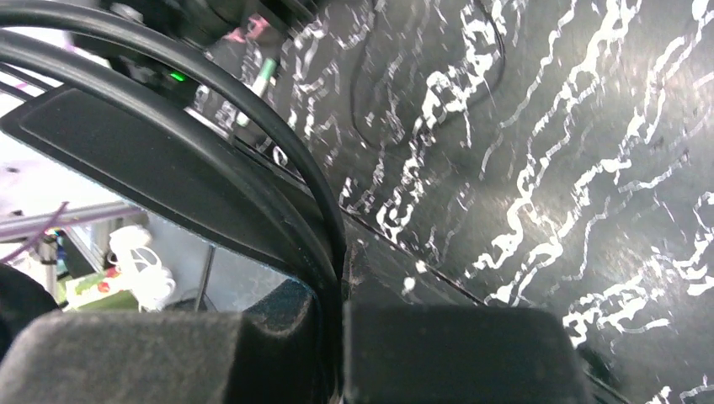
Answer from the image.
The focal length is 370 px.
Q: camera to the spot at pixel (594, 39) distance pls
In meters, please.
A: 0.329 m.
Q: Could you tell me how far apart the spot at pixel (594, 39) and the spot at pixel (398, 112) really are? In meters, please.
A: 0.209 m.
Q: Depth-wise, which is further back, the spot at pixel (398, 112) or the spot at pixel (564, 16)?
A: The spot at pixel (398, 112).
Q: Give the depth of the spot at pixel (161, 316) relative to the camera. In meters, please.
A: 0.033 m.
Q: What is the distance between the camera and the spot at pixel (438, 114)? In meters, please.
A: 0.424 m.
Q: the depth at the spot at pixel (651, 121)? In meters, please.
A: 0.318 m.
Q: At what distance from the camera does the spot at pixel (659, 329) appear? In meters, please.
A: 0.343 m.
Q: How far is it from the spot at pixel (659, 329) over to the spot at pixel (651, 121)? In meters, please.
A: 0.195 m.
